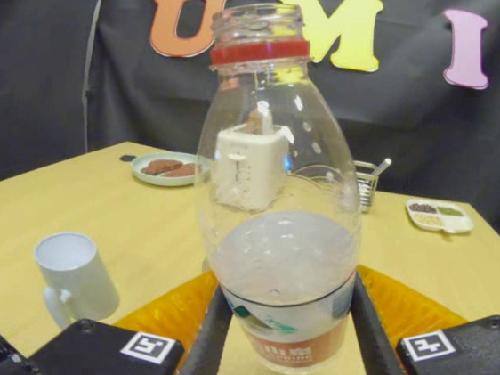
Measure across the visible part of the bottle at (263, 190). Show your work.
Actual size ≈ 5.6 cm
Endpoints: (197, 199), (356, 178)
Size in pixels = √((356 - 197)² + (199 - 178)²) = 160 px
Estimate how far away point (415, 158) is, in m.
0.83
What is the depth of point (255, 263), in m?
0.10
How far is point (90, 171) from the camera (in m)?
0.70
